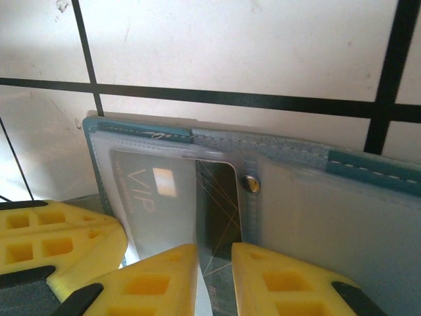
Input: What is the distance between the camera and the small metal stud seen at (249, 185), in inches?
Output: Depth: 3.1in.
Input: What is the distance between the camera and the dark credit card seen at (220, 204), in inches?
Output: Depth: 3.4in.
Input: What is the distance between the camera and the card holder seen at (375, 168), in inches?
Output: Depth: 2.4in.
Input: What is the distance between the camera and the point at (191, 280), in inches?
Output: Depth: 2.8in.
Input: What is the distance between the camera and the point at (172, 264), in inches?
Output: Depth: 2.9in.
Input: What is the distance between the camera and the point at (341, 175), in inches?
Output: Depth: 2.5in.
